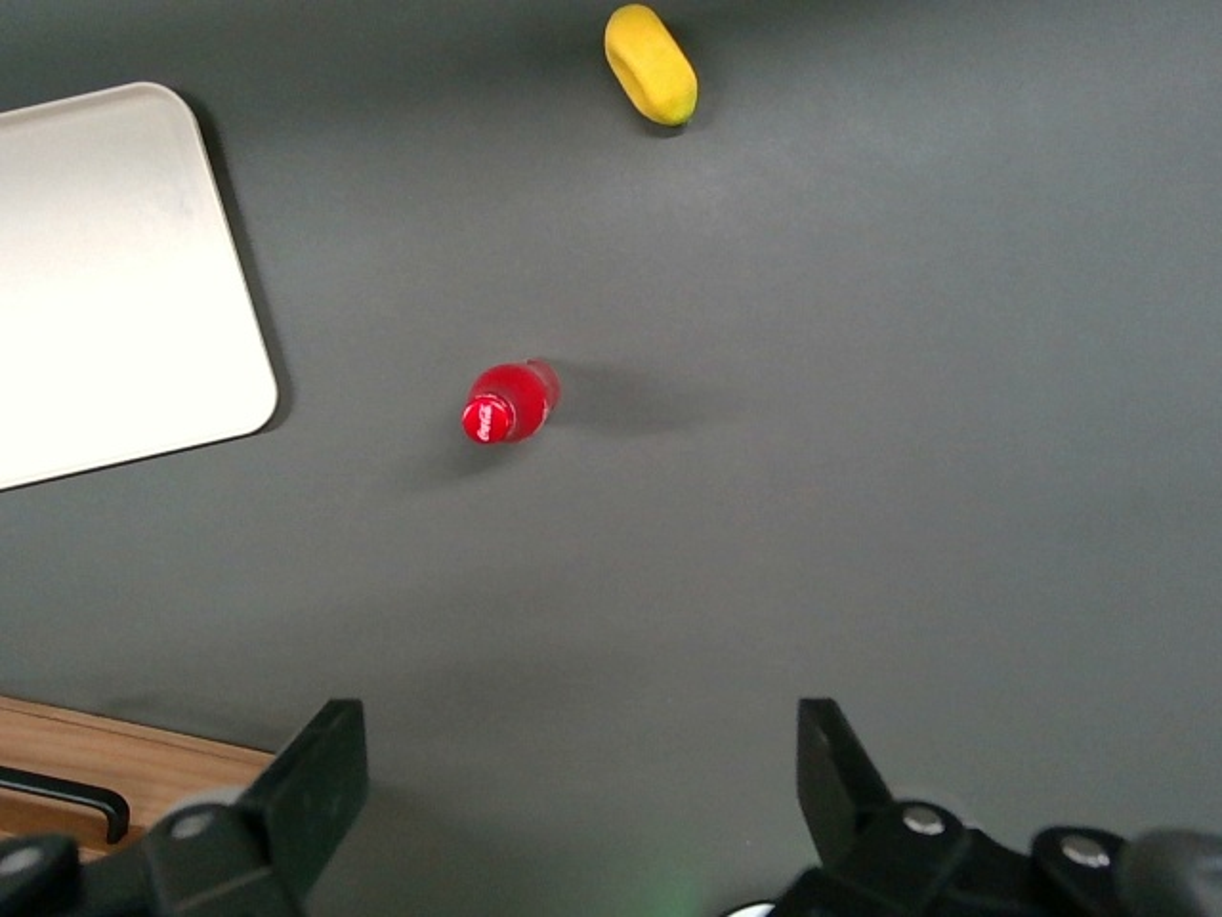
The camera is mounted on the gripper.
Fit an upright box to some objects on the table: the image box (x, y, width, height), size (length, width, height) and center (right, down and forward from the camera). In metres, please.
- red soda bottle: [462, 359, 97, 86]; [0.048, 0.045, 0.169]; [-0.064, -0.044, 0.518] m

